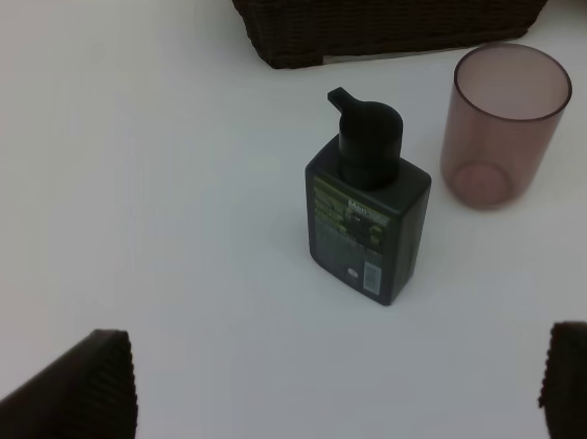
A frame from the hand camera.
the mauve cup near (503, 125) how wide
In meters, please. 0.064 m, roughly.
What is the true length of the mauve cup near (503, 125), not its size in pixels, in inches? Around 4.4 in, longest side.
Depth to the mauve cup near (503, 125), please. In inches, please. Maybe 14.3 in.
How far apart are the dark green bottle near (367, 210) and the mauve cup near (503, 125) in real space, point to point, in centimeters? Around 9.9 cm.
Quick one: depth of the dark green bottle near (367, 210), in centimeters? The dark green bottle near (367, 210) sits about 32.8 cm away.
